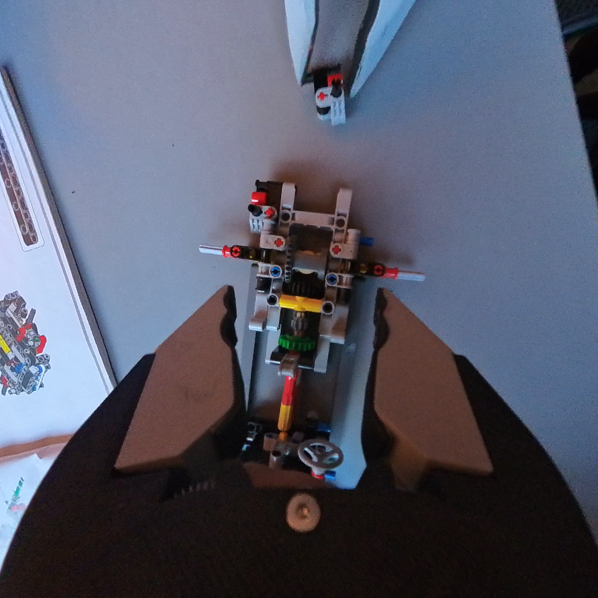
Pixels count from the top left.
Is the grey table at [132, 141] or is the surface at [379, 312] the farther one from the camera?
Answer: The grey table at [132, 141].
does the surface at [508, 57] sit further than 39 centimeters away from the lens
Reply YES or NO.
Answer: NO.
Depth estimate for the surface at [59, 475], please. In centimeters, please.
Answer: Roughly 5.8 centimeters.
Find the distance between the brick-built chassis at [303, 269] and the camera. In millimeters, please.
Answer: Roughly 164 millimeters.
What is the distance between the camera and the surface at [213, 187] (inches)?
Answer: Roughly 7.5 inches.
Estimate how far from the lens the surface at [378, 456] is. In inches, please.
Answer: Roughly 2.8 inches.
